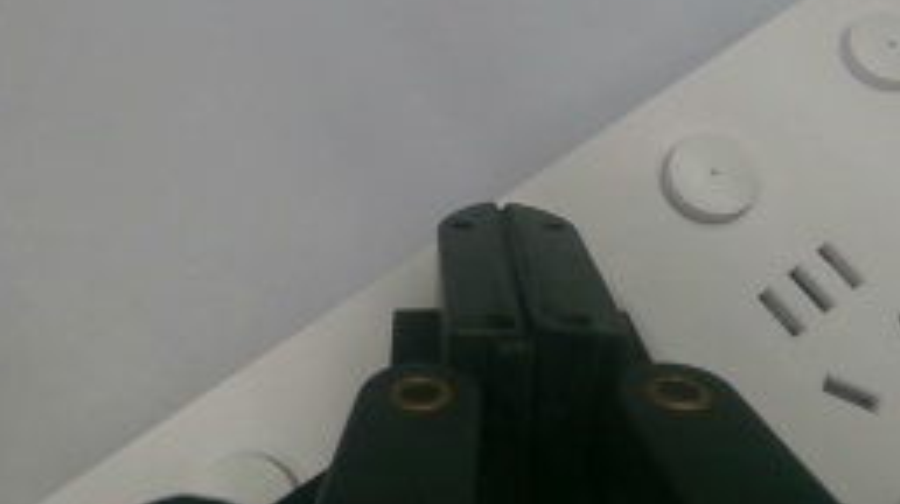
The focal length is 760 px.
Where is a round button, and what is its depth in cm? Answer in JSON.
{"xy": [709, 180], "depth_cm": 11.9}
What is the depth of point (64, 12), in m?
0.172
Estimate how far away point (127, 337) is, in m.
0.142
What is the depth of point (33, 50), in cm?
16.8
